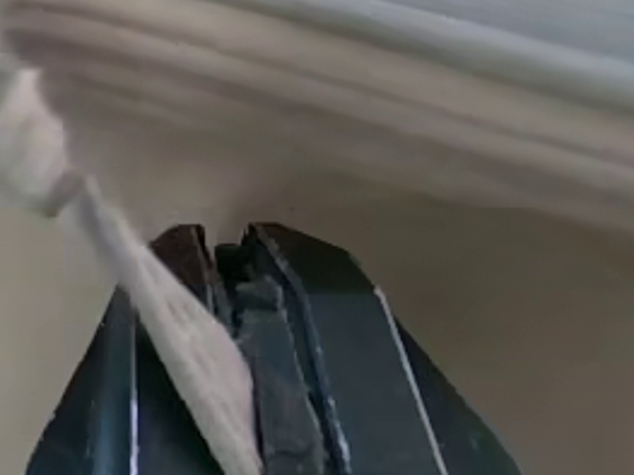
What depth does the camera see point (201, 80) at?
3.2 inches
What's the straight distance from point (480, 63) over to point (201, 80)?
0.9 inches
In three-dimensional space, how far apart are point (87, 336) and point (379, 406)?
1.2 inches
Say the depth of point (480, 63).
3.1 inches
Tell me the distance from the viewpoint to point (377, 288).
3.0 inches
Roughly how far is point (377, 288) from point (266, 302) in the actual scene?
0.3 inches
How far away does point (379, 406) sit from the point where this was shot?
2.7 inches
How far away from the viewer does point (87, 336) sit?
3.4 inches
